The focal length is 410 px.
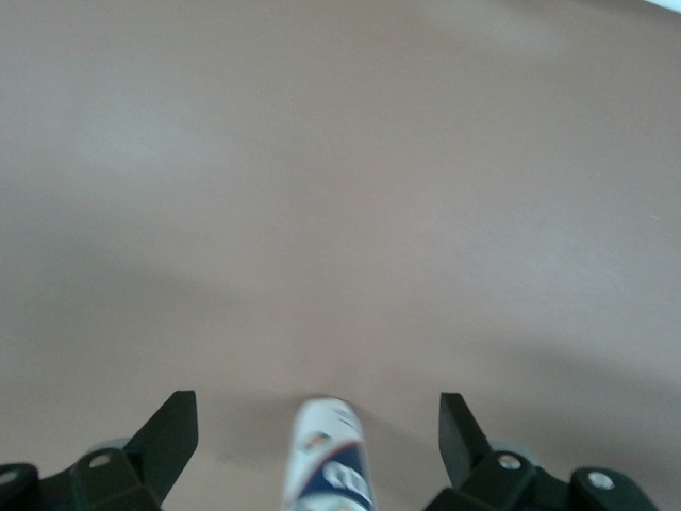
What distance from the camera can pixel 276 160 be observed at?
47.9 centimetres

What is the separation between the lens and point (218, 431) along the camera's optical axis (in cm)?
49.8

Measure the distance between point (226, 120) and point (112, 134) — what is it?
0.133 metres

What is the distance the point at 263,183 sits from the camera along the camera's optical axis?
1.575ft

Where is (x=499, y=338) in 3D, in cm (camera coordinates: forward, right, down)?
(49.8, 18.9, 9.4)

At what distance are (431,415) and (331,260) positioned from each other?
226 millimetres

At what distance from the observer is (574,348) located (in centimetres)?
50.1

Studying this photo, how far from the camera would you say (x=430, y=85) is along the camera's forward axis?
0.477 m

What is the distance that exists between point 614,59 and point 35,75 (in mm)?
670

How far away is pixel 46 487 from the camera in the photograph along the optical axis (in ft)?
0.343

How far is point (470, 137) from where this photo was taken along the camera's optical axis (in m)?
0.482

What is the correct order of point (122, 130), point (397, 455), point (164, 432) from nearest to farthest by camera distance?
point (164, 432) → point (122, 130) → point (397, 455)

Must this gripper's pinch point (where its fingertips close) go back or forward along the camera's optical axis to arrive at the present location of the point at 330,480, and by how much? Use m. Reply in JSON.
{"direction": "forward", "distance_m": 0.177}

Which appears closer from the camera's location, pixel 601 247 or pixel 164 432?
pixel 164 432

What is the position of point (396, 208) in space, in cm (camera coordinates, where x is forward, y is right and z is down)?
(48.5, 6.2, -6.1)

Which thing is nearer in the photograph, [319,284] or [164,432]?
[164,432]

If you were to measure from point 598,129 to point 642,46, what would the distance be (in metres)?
0.106

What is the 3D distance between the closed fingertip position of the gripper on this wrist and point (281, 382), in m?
0.348

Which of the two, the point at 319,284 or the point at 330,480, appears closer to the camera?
the point at 330,480

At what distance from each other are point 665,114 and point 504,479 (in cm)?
56.3

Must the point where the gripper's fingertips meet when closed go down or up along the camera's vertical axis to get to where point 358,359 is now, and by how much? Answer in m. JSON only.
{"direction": "down", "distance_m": 0.057}

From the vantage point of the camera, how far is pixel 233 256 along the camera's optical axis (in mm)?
485

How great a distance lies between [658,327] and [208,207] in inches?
22.18

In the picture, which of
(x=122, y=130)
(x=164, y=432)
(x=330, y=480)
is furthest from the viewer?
(x=122, y=130)

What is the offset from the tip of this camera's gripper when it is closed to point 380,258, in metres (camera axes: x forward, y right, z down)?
(0.324, 0.053, -0.065)

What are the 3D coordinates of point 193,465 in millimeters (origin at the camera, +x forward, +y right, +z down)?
(500, -184, 251)

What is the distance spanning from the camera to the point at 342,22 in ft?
1.543
